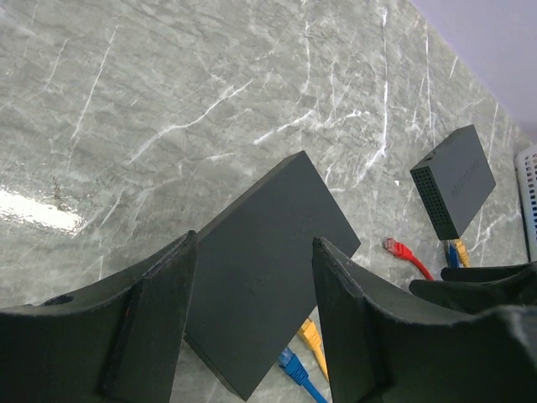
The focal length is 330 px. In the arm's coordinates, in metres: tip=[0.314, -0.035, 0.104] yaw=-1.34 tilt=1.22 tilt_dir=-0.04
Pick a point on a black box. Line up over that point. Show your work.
Black box: at (254, 290)
Going straight down, the gripper lands at: (180, 256)
Error right in the image ~ 0.044 m
Error up in the image ~ -0.022 m
Image right, in the arm's axes = (cos(yaw), sin(yaw)) = (cos(-1.34), sin(-1.34)) = (0.229, -0.973)
Image up, in the arm's axes = (-sin(yaw), cos(yaw)) = (0.973, 0.229)
Move = error right * image right + error up * image up = 0.044 * (0.229, -0.973) + (-0.022) * (0.973, 0.229) = (-0.011, -0.048) m
Target = tip + move = (0.314, -0.035) + (-0.011, -0.048) = (0.303, -0.083) m
Length of the move = sqrt((-0.011)**2 + (-0.048)**2) = 0.049 m
Already lined up (within 0.02 m)? 0.049 >= 0.02, so no
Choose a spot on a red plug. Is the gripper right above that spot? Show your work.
Red plug: at (396, 248)
Going straight down, the gripper lands at: (180, 256)
Error right in the image ~ 0.230 m
Error up in the image ~ 0.022 m
Image right, in the arm's axes = (cos(yaw), sin(yaw)) = (cos(-1.34), sin(-1.34)) = (0.229, -0.973)
Image up, in the arm's axes = (-sin(yaw), cos(yaw)) = (0.973, 0.229)
Move = error right * image right + error up * image up = 0.230 * (0.229, -0.973) + 0.022 * (0.973, 0.229) = (0.074, -0.219) m
Target = tip + move = (0.314, -0.035) + (0.074, -0.219) = (0.388, -0.254) m
Length of the move = sqrt(0.074**2 + (-0.219)**2) = 0.231 m
Lined up (within 0.02 m)? 0.231 >= 0.02, so no
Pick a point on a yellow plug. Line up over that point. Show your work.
Yellow plug: at (308, 333)
Going straight down, the gripper lands at: (180, 256)
Error right in the image ~ 0.103 m
Error up in the image ~ -0.055 m
Image right, in the arm's axes = (cos(yaw), sin(yaw)) = (cos(-1.34), sin(-1.34)) = (0.229, -0.973)
Image up, in the arm's axes = (-sin(yaw), cos(yaw)) = (0.973, 0.229)
Move = error right * image right + error up * image up = 0.103 * (0.229, -0.973) + (-0.055) * (0.973, 0.229) = (-0.030, -0.113) m
Target = tip + move = (0.314, -0.035) + (-0.030, -0.113) = (0.284, -0.148) m
Length of the move = sqrt((-0.030)**2 + (-0.113)**2) = 0.117 m
Already lined up (within 0.02 m)? 0.117 >= 0.02, so no
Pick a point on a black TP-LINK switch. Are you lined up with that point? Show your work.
Black TP-LINK switch: at (454, 180)
Going straight down, the gripper lands at: (180, 256)
Error right in the image ~ 0.335 m
Error up in the image ~ 0.113 m
Image right, in the arm's axes = (cos(yaw), sin(yaw)) = (cos(-1.34), sin(-1.34)) = (0.229, -0.973)
Image up, in the arm's axes = (-sin(yaw), cos(yaw)) = (0.973, 0.229)
Move = error right * image right + error up * image up = 0.335 * (0.229, -0.973) + 0.113 * (0.973, 0.229) = (0.187, -0.300) m
Target = tip + move = (0.314, -0.035) + (0.187, -0.300) = (0.501, -0.335) m
Length of the move = sqrt(0.187**2 + (-0.300)**2) = 0.354 m
Lined up (within 0.02 m)? 0.354 >= 0.02, so no
